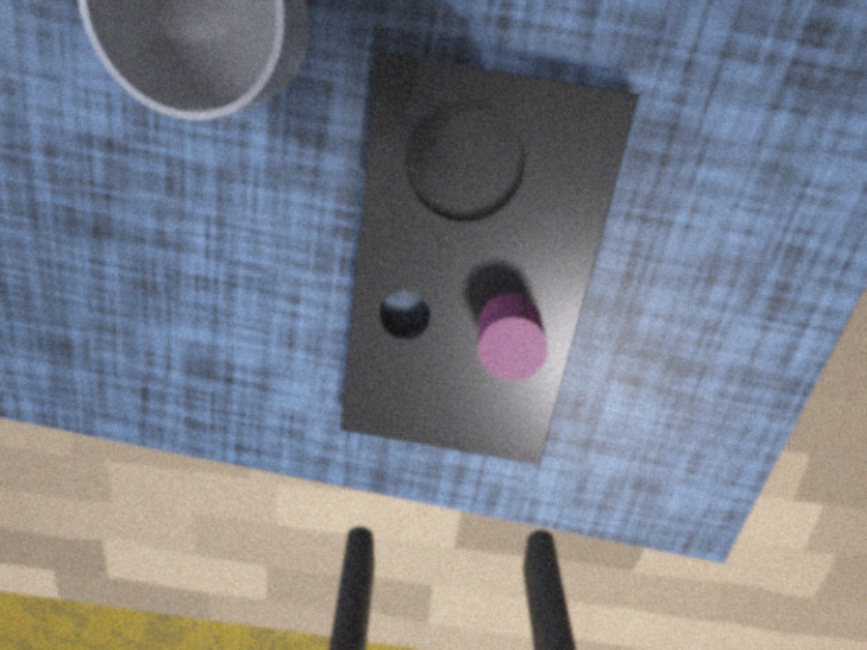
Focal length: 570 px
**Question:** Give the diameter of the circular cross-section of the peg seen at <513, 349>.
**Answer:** approximately 2.0 cm

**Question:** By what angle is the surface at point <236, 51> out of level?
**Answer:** approximately 0 deg

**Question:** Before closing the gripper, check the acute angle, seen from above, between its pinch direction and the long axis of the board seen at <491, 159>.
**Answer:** approximately 83 deg

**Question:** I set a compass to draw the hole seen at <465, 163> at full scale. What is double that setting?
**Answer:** approximately 3.5 cm

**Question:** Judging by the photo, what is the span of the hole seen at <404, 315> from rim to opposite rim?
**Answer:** approximately 1.7 cm

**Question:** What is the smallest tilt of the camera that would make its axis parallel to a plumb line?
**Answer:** approximately 23 deg

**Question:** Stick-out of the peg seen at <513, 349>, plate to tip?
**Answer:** approximately 2.0 cm

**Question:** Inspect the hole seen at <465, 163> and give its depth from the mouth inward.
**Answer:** approximately 0.4 cm

